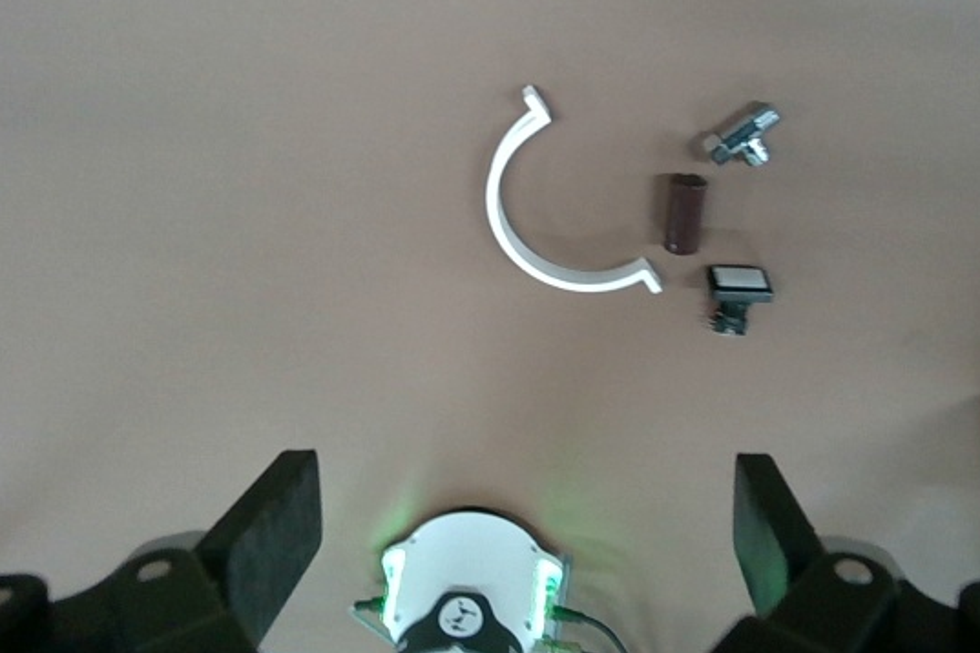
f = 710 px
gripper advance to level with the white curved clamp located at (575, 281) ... 16.9 inches.
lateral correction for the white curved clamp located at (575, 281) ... Right.
